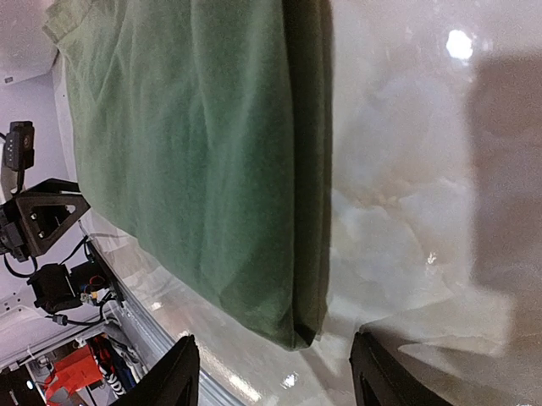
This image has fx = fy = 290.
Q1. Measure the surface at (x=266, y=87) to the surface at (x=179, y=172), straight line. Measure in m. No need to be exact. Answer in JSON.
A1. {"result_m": 0.06}

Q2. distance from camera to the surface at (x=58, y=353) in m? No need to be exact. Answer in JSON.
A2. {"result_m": 0.72}

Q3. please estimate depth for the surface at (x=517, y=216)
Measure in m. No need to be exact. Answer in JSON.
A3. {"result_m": 0.05}

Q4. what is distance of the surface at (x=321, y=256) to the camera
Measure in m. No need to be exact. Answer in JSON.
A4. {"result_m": 0.10}

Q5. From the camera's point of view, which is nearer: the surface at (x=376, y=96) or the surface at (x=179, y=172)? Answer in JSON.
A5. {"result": "surface at (x=376, y=96)"}

